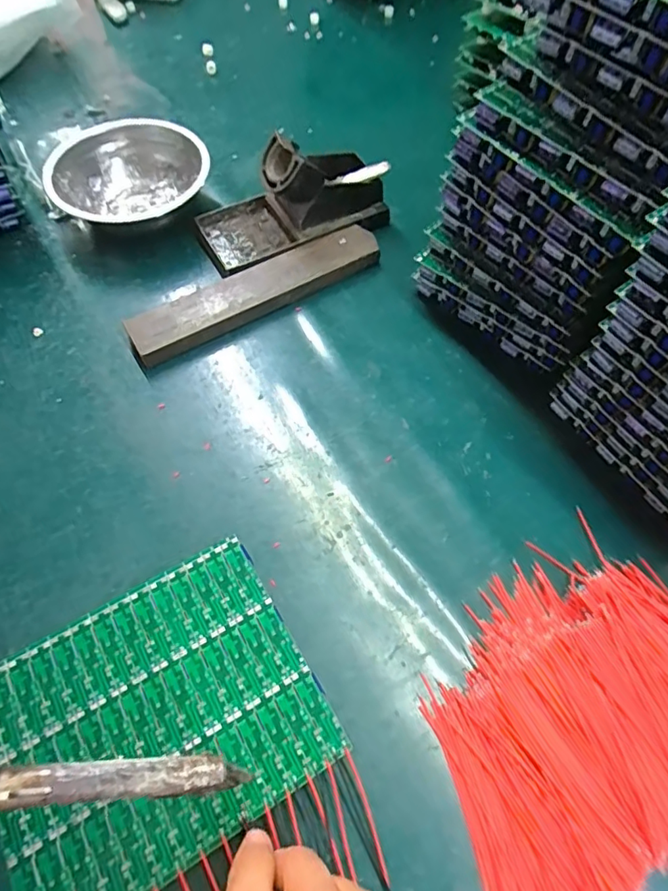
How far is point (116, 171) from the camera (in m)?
0.42
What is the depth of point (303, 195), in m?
0.38
